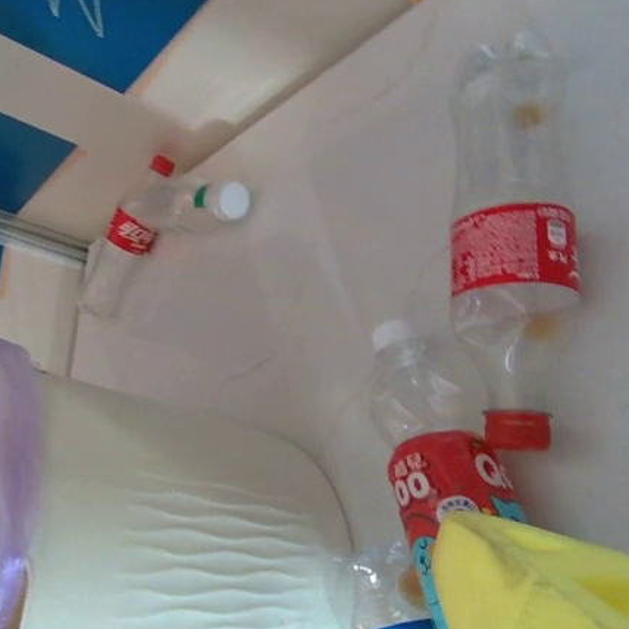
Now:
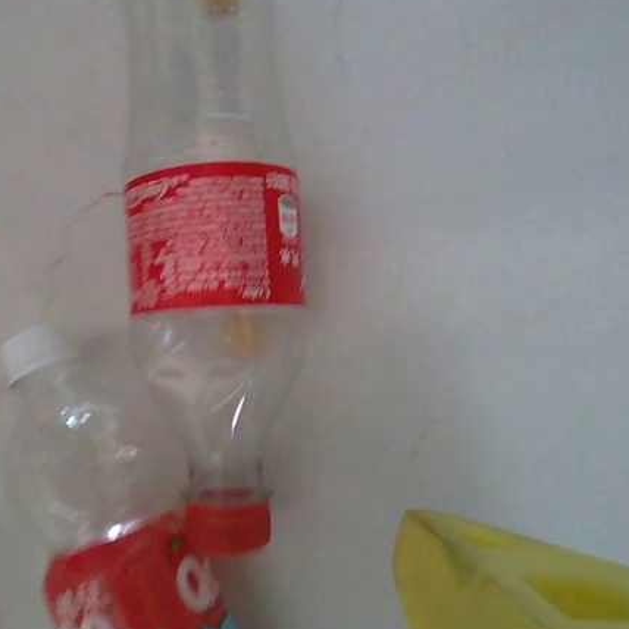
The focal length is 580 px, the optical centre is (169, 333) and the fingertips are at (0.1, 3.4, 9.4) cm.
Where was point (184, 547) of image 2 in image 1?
[483, 448]
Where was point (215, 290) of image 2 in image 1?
[500, 274]
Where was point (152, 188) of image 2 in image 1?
[463, 225]
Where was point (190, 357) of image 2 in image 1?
[485, 317]
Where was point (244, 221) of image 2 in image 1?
[521, 235]
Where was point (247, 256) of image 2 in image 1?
[522, 254]
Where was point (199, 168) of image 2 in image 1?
[492, 209]
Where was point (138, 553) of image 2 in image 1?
[449, 441]
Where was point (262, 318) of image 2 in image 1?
[532, 289]
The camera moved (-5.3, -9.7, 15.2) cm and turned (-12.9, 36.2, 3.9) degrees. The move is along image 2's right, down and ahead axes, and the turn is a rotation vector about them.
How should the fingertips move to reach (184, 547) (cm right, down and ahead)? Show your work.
In image 1: (483, 448)
Lens distortion: small
Without the rotation = (483, 448) rotated by (12.9, -36.2, -3.9) degrees = (89, 299)
Shift in y = 299 − 547 = -248 px
Pixels from centre = 299 − 333 = -34 px
Depth = (focal length × move down − pixels from centre × move ahead) ÷ shift = (580 × (-9.7) − (-34) × 15.2) ÷ (-248) = (-5626 − (-516.8)) ÷ (-248) = -5109.2 ÷ (-248) = 20.6 cm
Right of the camera = (x − centre x) × depth ÷ focal length = (184 − 169) × 20.6 ÷ 580 = 0.5 cm
Down from the camera = (y − centre y) × depth ÷ focal length = (547 − 333) × 20.6 ÷ 580 = 7.6 cm
From the fingertips = (right, down, depth) − fingertips = (0.5, 7.6, 20.6) − (0.1, 3.4, 9.4) = (0.4, 4.2, 11.2) cm
Between the fingers? no
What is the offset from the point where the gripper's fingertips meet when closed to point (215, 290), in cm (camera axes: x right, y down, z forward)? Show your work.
In image 1: (500, 274)
Lens distortion: small
Without the rotation = (500, 274) rotated by (12.9, -36.2, -3.9) degrees = (99, 140)
Shift in y = 140 − 290 = -150 px
Pixels from centre = 140 − 333 = -193 px
Depth = (focal length × move down − pixels from centre × move ahead) ÷ shift = (580 × (-9.7) − (-193) × 15.2) ÷ (-150) = (-5626 − (-2933.6)) ÷ (-150) = -2692.4 ÷ (-150) = 17.9 cm
Right of the camera = (x − centre x) × depth ÷ focal length = (215 − 169) × 17.9 ÷ 580 = 1.4 cm
Down from the camera = (y − centre y) × depth ÷ focal length = (290 − 333) × 17.9 ÷ 580 = -1.3 cm
From the fingertips = (right, down, depth) − fingertips = (1.4, -1.3, 17.9) − (0.1, 3.4, 9.4) = (1.3, -4.7, 8.5) cm
Between the fingers? no
